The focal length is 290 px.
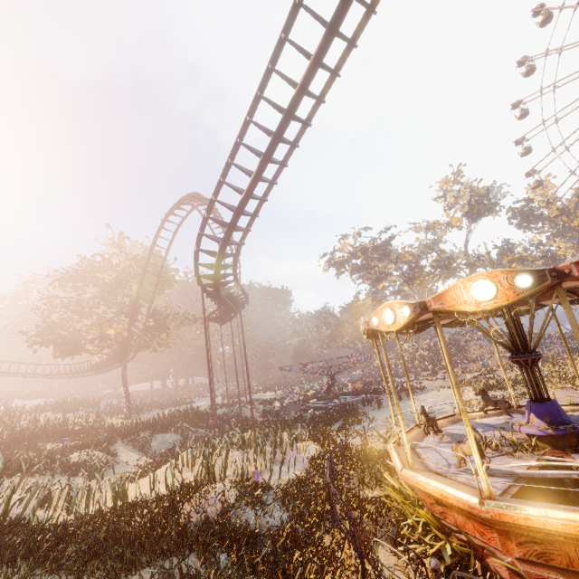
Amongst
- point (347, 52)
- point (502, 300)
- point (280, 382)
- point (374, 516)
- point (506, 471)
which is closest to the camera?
point (502, 300)

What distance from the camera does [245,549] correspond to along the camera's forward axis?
20.8ft

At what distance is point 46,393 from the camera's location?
51.7 metres

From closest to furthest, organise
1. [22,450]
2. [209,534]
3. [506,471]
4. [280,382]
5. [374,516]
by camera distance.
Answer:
[506,471], [209,534], [374,516], [22,450], [280,382]

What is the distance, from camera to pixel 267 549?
662 centimetres

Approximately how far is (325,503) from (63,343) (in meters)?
30.4

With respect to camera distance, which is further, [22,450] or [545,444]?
[22,450]

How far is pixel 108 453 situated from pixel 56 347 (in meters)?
16.9

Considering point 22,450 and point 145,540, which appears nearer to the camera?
point 145,540

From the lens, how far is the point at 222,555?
6.42 m

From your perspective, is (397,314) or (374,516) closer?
(397,314)

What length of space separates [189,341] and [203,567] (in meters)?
71.8

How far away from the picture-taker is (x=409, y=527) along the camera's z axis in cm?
651

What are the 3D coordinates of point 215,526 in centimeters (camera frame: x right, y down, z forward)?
(-189, 607, 743)

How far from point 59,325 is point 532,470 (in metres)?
37.5

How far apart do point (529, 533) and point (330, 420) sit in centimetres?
1631

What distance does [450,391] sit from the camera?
923 inches

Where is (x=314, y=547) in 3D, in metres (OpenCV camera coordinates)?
(0.63, 6.59, 7.39)

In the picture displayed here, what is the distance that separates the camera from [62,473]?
14.5m

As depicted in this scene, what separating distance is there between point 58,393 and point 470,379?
6251 centimetres

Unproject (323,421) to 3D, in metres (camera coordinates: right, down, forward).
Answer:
(2.39, 9.26, 20.36)

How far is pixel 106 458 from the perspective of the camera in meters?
16.6

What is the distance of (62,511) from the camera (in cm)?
979
